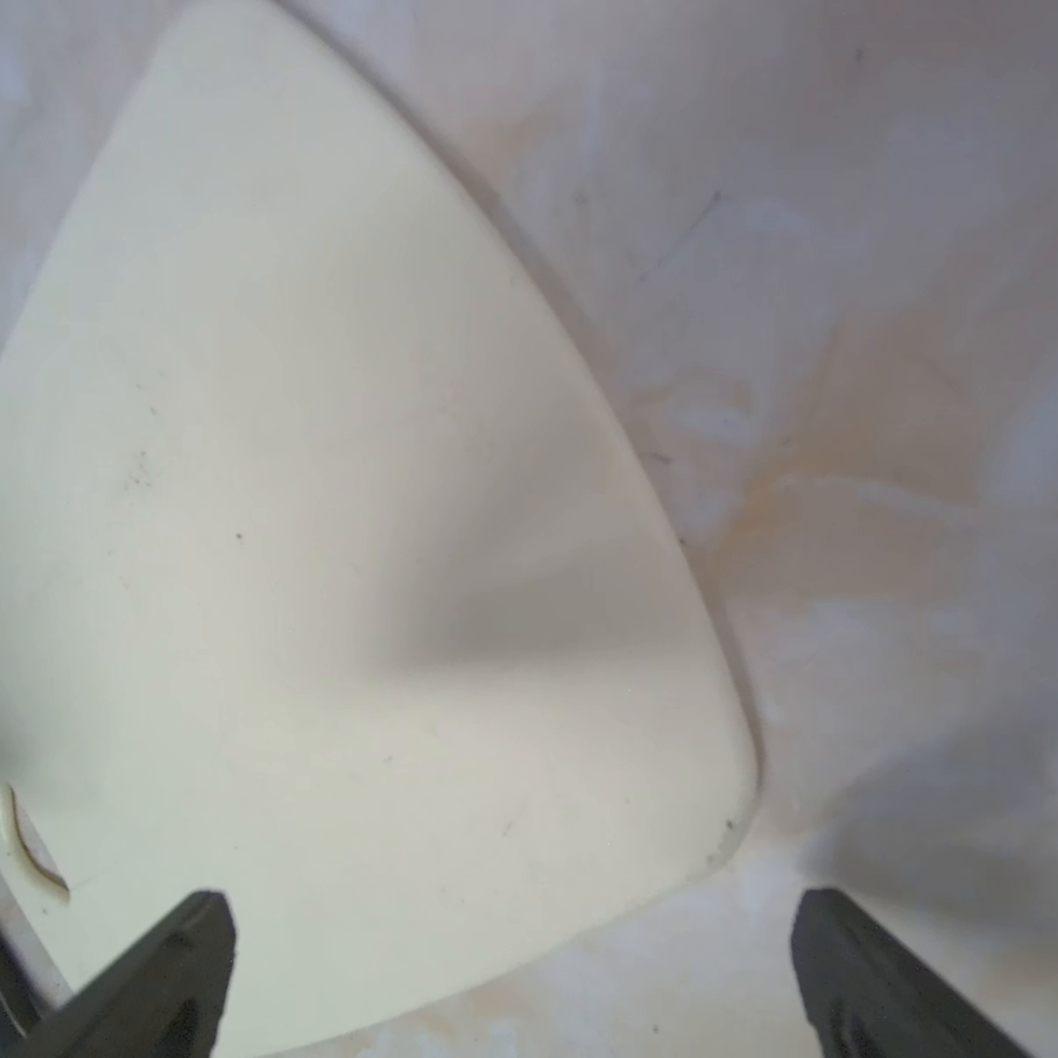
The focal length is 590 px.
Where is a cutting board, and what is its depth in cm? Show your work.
Pixel: (312, 644)
Opposite edges: (74, 201), (485, 980)
Span in pixels = sqrt((485 - 74)**2 + (980 - 201)**2) = 881 px
Actual span ~ 19.9 cm
Depth = focal length * actual span / span in pixels = 590 * 19.9 / 881 = 13.3 cm
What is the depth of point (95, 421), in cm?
15.5
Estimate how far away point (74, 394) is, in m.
0.156
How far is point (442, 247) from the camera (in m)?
0.104
